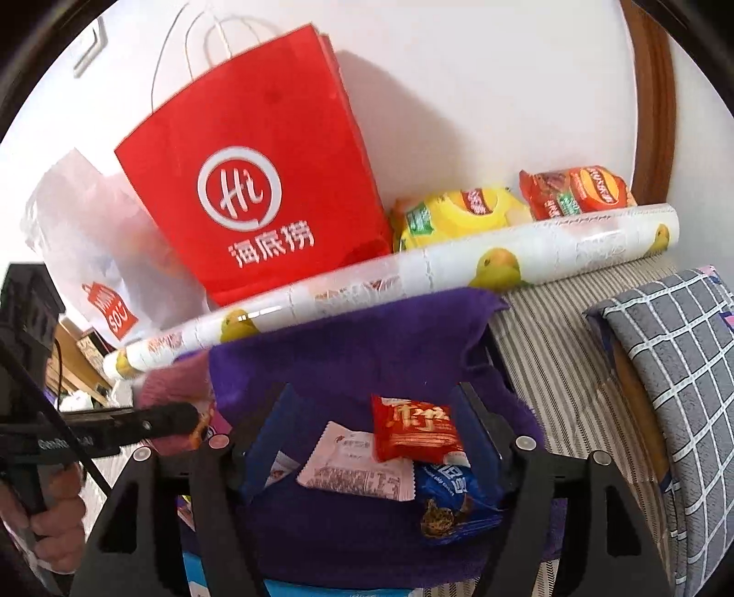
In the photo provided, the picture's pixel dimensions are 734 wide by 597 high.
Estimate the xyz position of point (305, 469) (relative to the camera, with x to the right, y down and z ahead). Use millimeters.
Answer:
(-47, 108, 170)

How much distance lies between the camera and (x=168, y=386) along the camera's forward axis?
0.465ft

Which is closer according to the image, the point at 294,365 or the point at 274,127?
the point at 274,127

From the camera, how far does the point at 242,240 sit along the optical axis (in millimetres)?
255

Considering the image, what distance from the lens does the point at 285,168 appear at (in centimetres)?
20.5

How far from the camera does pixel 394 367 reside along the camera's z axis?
0.225 metres

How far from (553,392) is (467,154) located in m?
0.294

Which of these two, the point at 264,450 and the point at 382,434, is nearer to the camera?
the point at 264,450

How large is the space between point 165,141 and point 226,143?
0.067 m

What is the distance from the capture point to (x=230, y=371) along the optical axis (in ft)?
0.854

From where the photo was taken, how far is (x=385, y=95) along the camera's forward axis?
252 mm

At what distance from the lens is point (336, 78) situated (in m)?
0.166

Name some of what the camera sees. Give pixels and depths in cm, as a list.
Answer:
- red paper bag (257, 197): 22.1 cm
- small red packet (413, 431): 16.0 cm
- blue cookie packet (454, 500): 13.5 cm
- striped cover (573, 367): 18.7 cm
- white packet (353, 468): 16.0 cm
- fruit-printed roll (413, 275): 23.2 cm

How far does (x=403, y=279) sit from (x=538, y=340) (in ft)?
0.429

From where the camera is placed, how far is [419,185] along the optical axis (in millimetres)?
338

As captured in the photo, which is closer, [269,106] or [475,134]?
[269,106]

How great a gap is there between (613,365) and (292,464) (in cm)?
27.1

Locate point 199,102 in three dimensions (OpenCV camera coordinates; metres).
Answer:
(-0.141, -0.171, 0.148)
